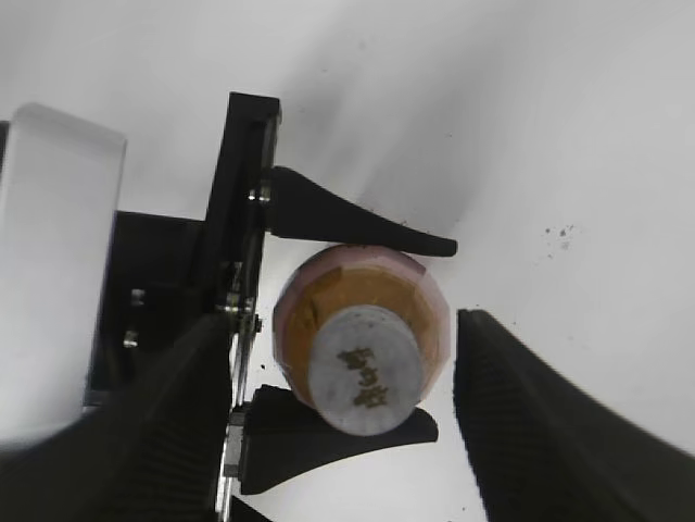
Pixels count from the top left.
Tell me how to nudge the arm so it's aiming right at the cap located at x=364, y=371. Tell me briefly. Move 0.5 centimetres to the right and 0.7 centimetres down.
